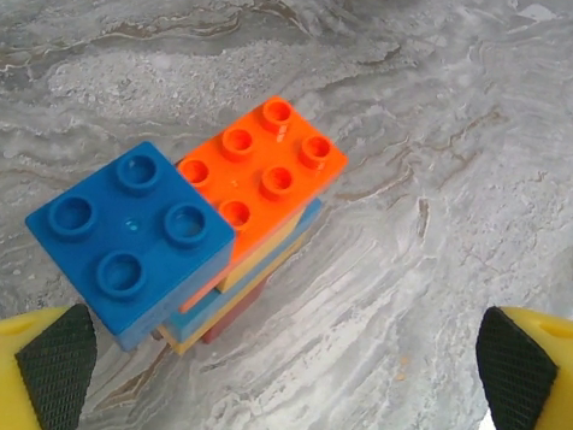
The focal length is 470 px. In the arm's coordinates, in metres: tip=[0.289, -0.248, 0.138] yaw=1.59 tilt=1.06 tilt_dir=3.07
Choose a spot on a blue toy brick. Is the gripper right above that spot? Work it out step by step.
Blue toy brick: at (206, 222)
Where the gripper would land: (236, 410)
Error right in the image ~ -0.018 m
Error up in the image ~ 0.021 m
Image right, in the arm's axes = (cos(yaw), sin(yaw)) = (cos(1.59), sin(1.59)) = (-0.019, 1.000)
Image up, in the arm's axes = (-sin(yaw), cos(yaw)) = (-1.000, -0.019)
Move = error right * image right + error up * image up = -0.018 * (-0.019, 1.000) + 0.021 * (-1.000, -0.019) = (-0.021, -0.018) m
Goal = tip + move = (0.289, -0.248) + (-0.021, -0.018) = (0.268, -0.266) m
Length of the move = sqrt((-0.021)**2 + (-0.018)**2) = 0.028 m
Lined up (within 0.02 m)? 0.028 >= 0.02, so no
